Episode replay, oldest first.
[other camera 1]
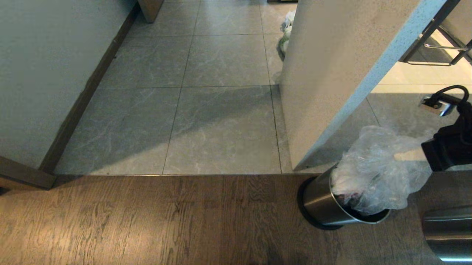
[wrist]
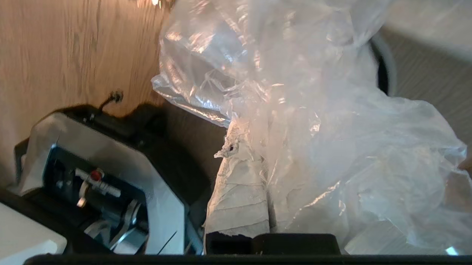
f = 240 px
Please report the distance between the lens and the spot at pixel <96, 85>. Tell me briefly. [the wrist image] Maybe 788 mm.
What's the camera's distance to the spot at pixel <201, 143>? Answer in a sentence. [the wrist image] It's 752 mm away.
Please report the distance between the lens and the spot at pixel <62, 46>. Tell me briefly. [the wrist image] Depth: 769 mm.
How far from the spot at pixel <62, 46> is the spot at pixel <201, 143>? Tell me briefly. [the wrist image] Straight line: 544 mm.
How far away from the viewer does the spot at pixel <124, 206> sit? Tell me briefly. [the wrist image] Somewhere near 610 mm.
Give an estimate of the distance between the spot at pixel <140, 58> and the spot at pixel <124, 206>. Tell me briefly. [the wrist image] ~414 mm
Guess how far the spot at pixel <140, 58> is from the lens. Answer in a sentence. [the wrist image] The depth is 707 mm.
